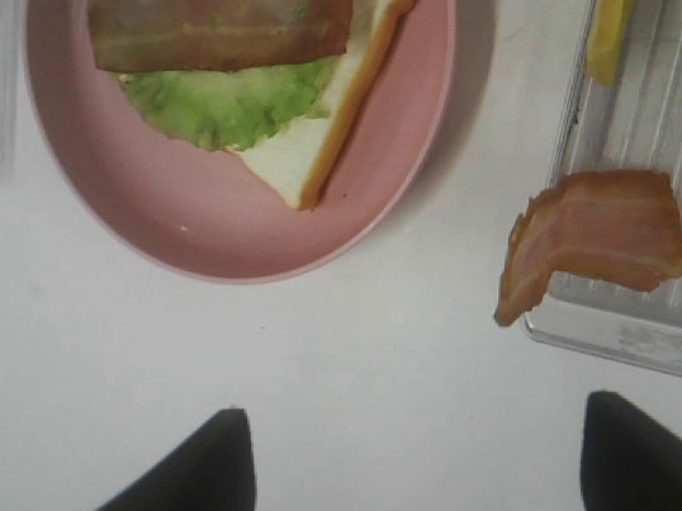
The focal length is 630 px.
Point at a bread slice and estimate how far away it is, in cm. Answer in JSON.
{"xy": [294, 159], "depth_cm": 28.1}
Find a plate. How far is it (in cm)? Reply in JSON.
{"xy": [186, 206], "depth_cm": 31.9}
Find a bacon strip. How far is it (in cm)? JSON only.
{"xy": [140, 34], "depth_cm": 28.4}
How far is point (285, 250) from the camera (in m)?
0.300
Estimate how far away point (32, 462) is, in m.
0.379
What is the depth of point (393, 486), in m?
0.322
